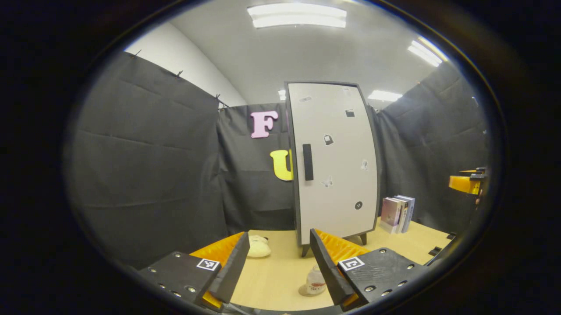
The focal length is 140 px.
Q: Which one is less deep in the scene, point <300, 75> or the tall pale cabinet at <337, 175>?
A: the tall pale cabinet at <337, 175>
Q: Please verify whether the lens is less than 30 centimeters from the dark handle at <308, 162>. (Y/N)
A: N
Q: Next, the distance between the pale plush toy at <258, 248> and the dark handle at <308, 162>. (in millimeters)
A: approximately 531 millimeters
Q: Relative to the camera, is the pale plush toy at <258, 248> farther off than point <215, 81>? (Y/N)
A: N
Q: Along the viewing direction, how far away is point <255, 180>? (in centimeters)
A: approximately 121.3 centimeters
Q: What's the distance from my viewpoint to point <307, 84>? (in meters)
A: approximately 0.610 meters
